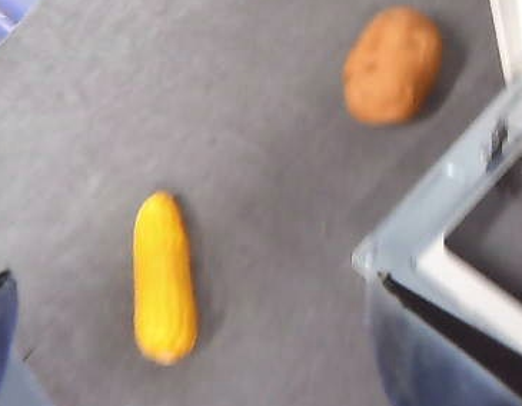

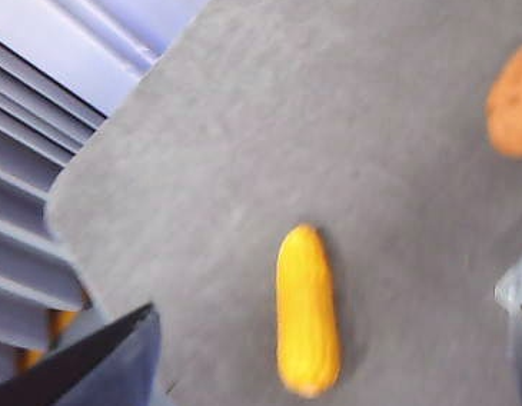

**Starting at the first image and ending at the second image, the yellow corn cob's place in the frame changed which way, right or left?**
right

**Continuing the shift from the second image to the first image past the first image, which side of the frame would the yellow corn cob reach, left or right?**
left

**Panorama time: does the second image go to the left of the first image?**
yes

